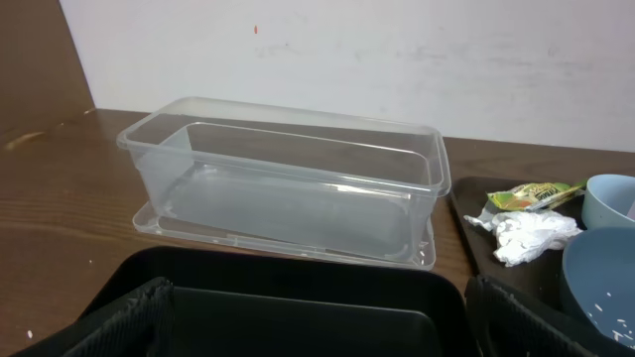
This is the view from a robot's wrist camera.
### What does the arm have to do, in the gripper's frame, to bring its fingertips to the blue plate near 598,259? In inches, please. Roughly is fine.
11in to the right, 5in down and 7in forward

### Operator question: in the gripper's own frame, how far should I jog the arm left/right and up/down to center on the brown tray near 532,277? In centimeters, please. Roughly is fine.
21cm to the right and 15cm down

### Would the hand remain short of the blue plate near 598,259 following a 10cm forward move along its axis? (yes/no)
Yes

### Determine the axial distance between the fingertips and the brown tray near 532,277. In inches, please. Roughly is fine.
7in

